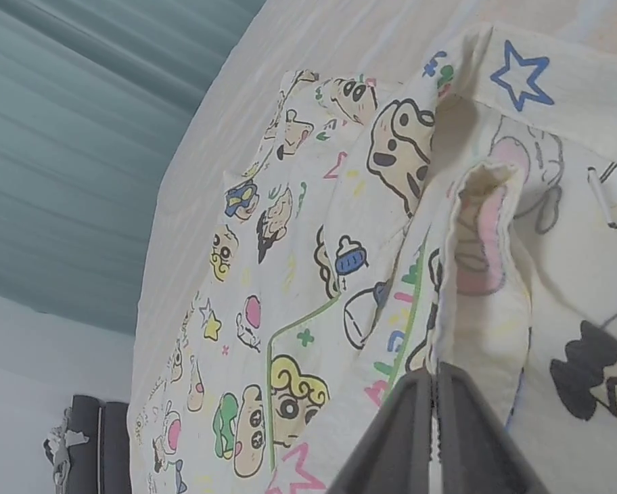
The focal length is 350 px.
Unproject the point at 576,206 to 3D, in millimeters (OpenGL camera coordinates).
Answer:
(77, 10, -82)

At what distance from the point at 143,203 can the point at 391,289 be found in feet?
6.206

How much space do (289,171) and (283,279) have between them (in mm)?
81

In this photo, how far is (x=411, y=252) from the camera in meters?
0.132

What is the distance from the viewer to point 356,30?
0.273 m

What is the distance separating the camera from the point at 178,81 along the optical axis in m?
1.424

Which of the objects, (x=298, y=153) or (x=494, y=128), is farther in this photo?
(x=298, y=153)

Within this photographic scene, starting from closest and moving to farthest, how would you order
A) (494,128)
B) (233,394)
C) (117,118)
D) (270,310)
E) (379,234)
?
(494,128) < (379,234) < (270,310) < (233,394) < (117,118)

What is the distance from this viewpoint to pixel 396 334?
12.3 cm

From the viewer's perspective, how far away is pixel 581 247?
3.09 inches

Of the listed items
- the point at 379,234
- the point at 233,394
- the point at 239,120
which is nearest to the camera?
the point at 379,234

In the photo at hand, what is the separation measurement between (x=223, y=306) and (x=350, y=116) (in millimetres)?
191

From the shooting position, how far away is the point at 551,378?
7.5cm

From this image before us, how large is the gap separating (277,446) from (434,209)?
12.9cm

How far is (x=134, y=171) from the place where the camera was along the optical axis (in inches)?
65.92

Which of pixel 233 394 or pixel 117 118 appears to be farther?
pixel 117 118

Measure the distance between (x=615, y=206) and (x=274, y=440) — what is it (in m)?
0.167

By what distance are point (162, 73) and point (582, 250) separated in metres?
1.652

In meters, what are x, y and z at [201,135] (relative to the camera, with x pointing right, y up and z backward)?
(-0.266, 0.258, -0.840)

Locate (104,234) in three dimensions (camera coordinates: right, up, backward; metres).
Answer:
(-1.106, 0.037, -1.872)

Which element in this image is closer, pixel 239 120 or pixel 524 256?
pixel 524 256

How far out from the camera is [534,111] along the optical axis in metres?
0.093

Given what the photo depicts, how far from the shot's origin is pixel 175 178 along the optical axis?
0.992 metres
